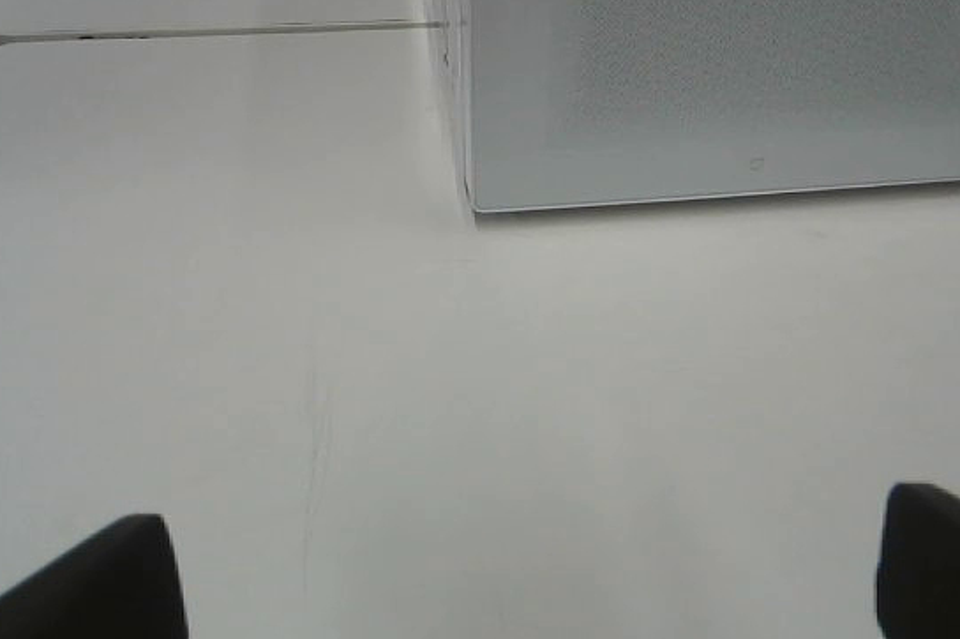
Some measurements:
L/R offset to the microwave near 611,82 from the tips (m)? right: 0.048 meters
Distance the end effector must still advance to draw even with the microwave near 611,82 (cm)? 40.4 centimeters
